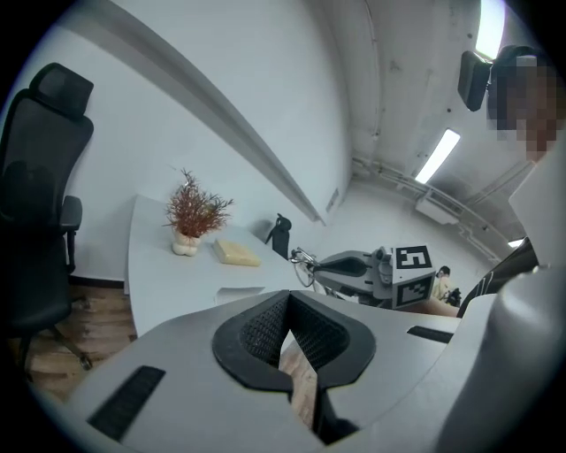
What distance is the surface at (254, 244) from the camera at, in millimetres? 1073 mm
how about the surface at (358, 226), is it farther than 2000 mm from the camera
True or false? true
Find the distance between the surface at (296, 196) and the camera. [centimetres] 198.8 cm
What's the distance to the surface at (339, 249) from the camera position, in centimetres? 328.9 cm
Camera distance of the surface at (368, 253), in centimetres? 23.2 cm
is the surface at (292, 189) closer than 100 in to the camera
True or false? true
